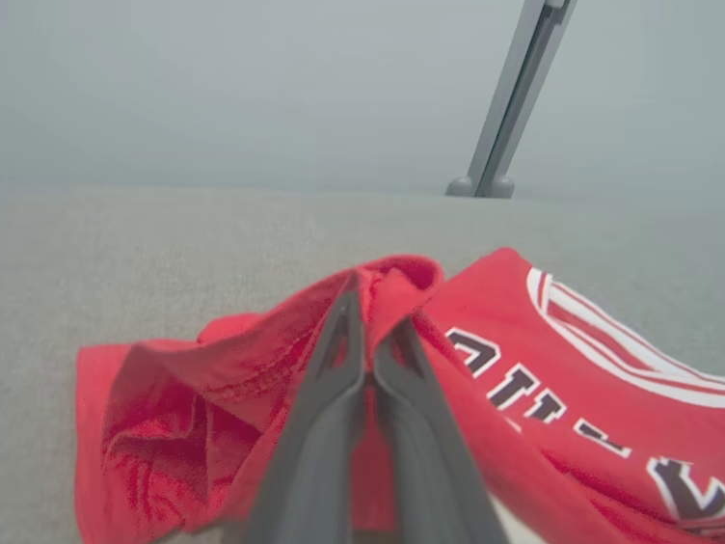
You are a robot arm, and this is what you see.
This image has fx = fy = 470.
1. Estimate the extra distance from the camera to the surface at x=43, y=59 compared with the surface at x=223, y=202.
A) 93.7 cm B) 50.9 cm C) 27.6 cm D) 15.0 cm
D) 15.0 cm
2. Give me the range from the camera to the surface at x=385, y=69.
A) 59.6 cm B) 87.1 cm
A) 59.6 cm
3. Checking: how far is the surface at x=147, y=490 from my camera right now?
A) 74.2 cm B) 36.1 cm C) 17.6 cm
C) 17.6 cm
